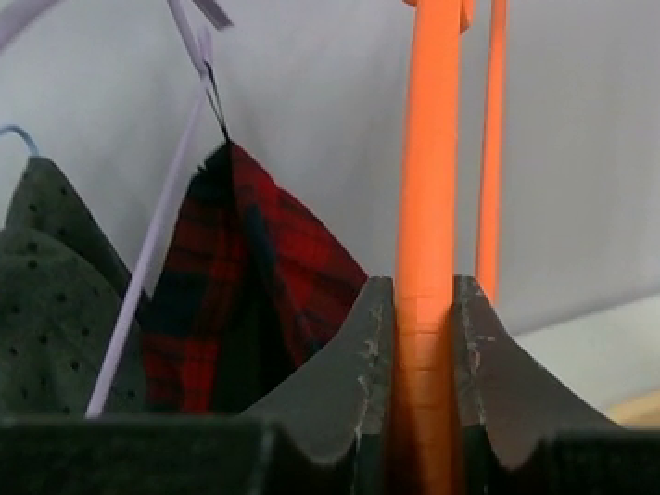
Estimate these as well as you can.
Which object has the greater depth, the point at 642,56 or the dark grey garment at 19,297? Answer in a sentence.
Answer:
I think the point at 642,56.
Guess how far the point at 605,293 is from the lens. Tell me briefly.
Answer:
Approximately 700 mm.
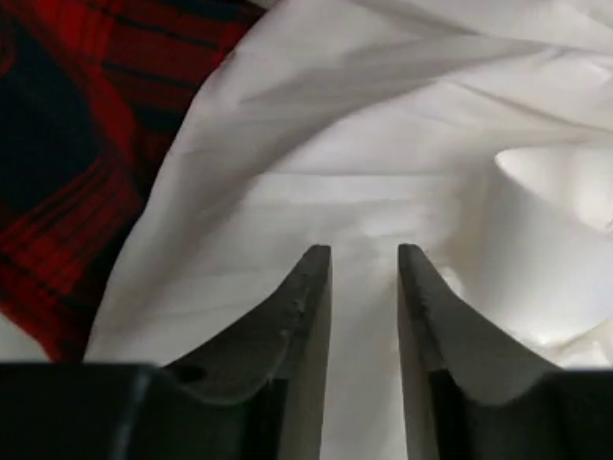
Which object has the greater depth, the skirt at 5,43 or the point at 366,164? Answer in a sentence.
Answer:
I think the point at 366,164.
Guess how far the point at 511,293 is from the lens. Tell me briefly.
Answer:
Approximately 183 mm.
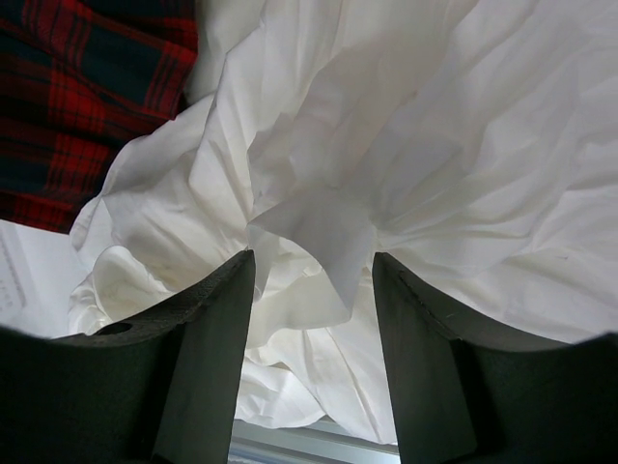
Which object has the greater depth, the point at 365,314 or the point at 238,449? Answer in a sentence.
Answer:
I think the point at 238,449.
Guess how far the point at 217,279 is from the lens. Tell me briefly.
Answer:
Approximately 117 mm.
